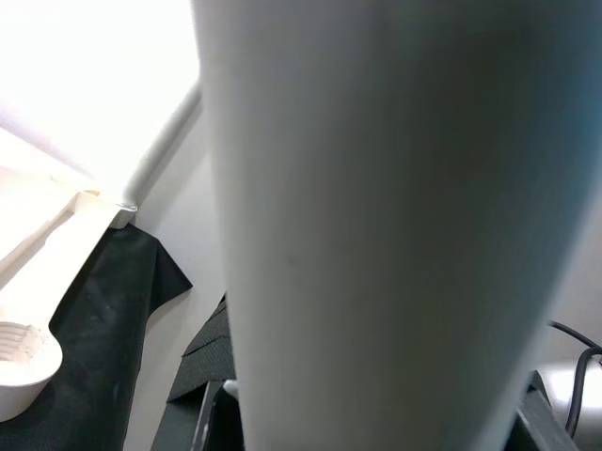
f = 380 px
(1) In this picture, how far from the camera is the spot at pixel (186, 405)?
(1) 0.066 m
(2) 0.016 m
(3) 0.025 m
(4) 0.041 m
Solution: (1)
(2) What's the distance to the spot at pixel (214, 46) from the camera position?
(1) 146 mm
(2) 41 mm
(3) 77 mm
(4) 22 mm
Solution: (2)
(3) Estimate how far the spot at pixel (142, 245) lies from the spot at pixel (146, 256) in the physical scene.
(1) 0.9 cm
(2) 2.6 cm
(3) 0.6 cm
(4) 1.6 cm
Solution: (2)
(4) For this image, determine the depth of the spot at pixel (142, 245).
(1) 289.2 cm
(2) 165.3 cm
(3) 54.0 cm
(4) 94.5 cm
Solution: (3)
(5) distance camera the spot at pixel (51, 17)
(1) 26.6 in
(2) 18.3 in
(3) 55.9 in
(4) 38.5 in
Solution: (2)
